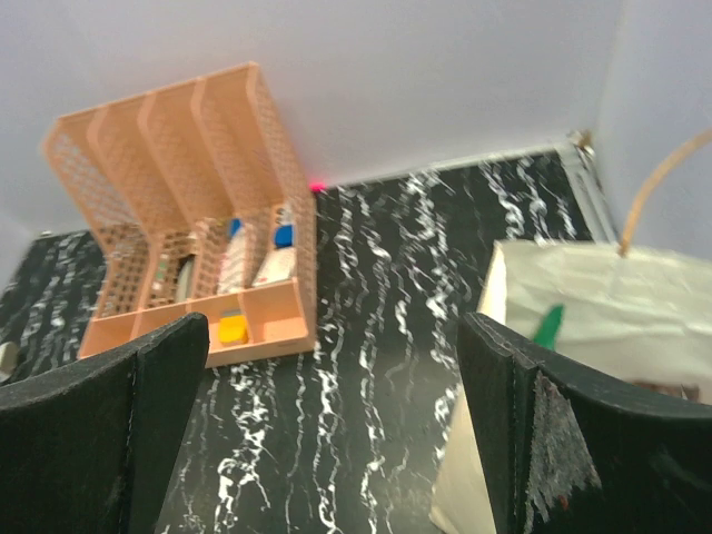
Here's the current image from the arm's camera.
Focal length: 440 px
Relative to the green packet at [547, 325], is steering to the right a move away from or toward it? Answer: toward
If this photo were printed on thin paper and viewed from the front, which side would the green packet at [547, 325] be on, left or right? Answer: right
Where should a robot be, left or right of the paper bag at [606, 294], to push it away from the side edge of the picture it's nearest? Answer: right
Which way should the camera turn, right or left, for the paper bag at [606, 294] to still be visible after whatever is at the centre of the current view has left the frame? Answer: right
